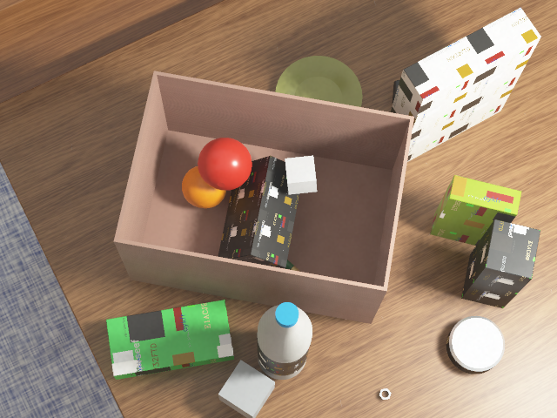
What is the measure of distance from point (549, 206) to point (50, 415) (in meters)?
1.233

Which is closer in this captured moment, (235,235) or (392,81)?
(235,235)

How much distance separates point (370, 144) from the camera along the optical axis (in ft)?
5.620

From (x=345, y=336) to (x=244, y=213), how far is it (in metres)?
0.246

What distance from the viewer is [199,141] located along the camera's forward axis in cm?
181.1

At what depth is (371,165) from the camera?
70.94 inches

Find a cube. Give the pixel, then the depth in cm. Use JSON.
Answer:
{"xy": [246, 390], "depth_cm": 163.4}

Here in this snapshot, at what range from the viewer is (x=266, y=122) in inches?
67.15

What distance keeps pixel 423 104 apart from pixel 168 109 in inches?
16.06

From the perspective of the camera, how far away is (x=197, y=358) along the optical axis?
65.79 inches

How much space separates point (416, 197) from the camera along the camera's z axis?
1.792 m

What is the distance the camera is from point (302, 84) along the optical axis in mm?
1843

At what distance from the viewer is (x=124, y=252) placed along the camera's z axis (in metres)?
1.578

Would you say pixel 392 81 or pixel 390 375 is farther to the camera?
pixel 392 81

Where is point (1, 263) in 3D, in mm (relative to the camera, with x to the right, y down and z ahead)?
(-633, 124, 2552)

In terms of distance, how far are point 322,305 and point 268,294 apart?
0.269 feet

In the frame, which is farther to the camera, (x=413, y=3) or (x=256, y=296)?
(x=413, y=3)

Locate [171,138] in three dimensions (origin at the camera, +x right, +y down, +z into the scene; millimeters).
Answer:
(-174, -114, 1811)
